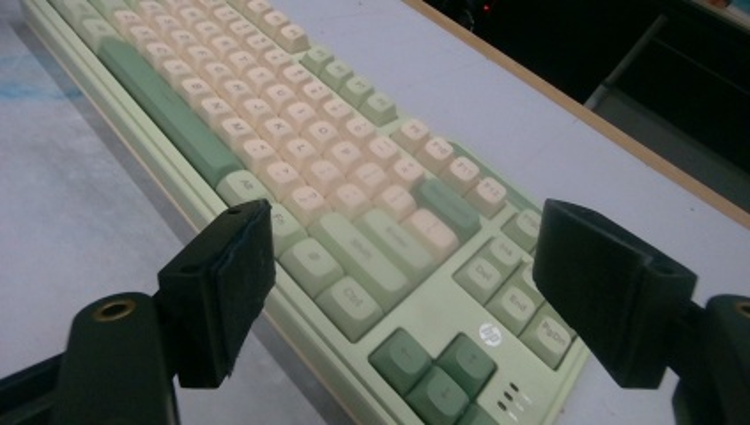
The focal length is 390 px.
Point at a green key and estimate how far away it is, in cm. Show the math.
Pixel: (398, 358)
Endpoints: (384, 377), (418, 343)
Apparent size = sqrt((418 - 384)^2 + (377 - 343)^2) = 48 px
Real size: about 1.8 cm
Depth = focal length * real size / apparent size = 390 * 1.8 / 48 = 14.6 cm
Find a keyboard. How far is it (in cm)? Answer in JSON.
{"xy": [409, 312], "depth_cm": 16.1}
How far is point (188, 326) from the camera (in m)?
0.067
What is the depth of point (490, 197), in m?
0.205
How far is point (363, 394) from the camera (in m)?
0.137
